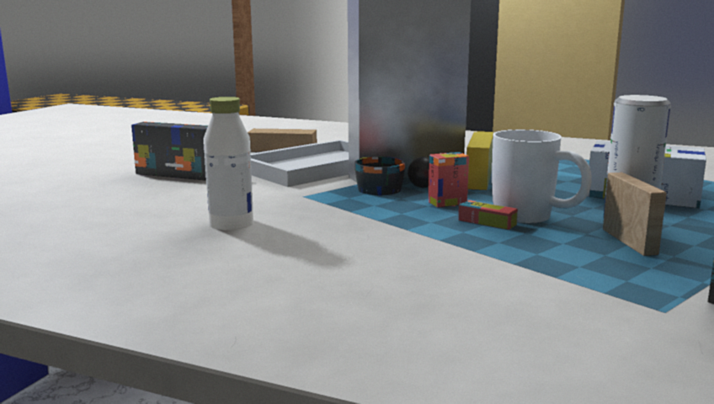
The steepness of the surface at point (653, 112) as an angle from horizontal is 90 degrees.
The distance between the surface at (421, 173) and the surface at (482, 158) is 8 centimetres.
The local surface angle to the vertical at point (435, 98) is 0 degrees.
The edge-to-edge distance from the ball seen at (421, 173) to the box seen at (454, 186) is 5 centimetres.
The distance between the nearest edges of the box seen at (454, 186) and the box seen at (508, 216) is 4 centimetres.
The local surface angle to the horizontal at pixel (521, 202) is 84 degrees.
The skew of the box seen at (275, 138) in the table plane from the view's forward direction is 83 degrees.
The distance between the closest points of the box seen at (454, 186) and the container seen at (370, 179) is 5 centimetres.
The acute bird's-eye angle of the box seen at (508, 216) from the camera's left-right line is 35 degrees.
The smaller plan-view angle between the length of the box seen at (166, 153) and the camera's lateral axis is 20 degrees.
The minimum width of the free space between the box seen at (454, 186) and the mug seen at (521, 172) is 3 centimetres.
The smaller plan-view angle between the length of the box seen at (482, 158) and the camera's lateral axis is 76 degrees.
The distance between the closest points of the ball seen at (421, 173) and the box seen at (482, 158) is 3 centimetres.
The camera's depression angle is 16 degrees.
